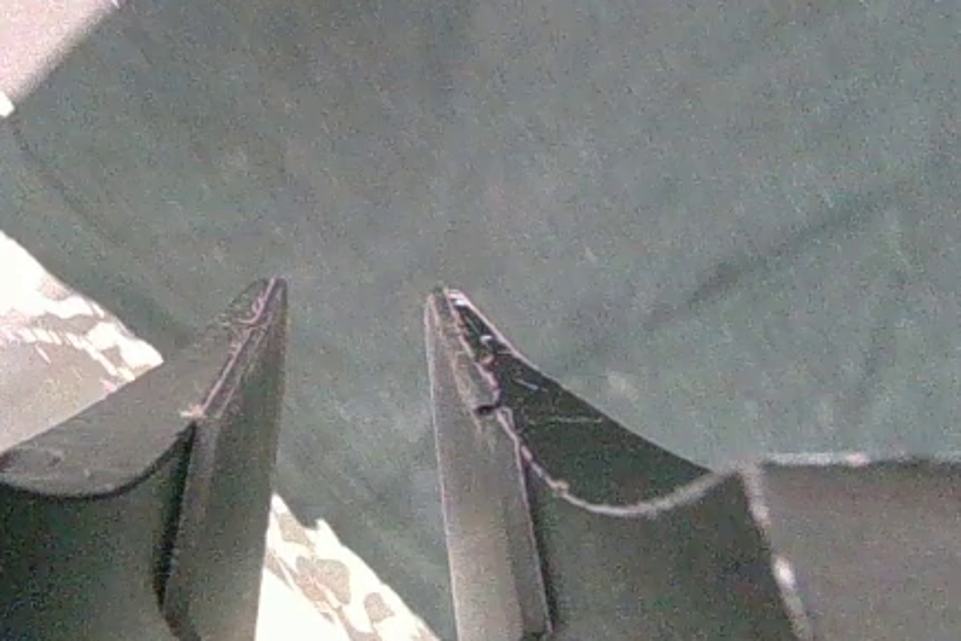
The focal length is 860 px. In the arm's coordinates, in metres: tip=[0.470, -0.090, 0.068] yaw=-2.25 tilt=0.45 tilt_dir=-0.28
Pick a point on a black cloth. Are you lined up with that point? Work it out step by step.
Black cloth: pixel (641, 20)
Spot straight below the gripper: (403, 175)
Offset right in the picture ≈ 0.047 m
Offset up in the picture ≈ 0.039 m
Picture right, in the arm's axes = (cos(yaw), sin(yaw)) = (cos(-2.25), sin(-2.25)) = (-0.628, -0.778)
Picture up, in the arm's axes = (-sin(yaw), cos(yaw)) = (0.778, -0.628)
Move = offset right × picture right + offset up × picture up = 0.047 × (-0.628, -0.778) + 0.039 × (0.778, -0.628) = (0.001, -0.061) m
Target = tip + move = (0.470, -0.090) + (0.001, -0.061) = (0.471, -0.151) m
Length of the move = √(0.001² + (-0.061)²) = 0.061 m
Lined up (within 0.02 m)? 0.061 ≥ 0.02, so no
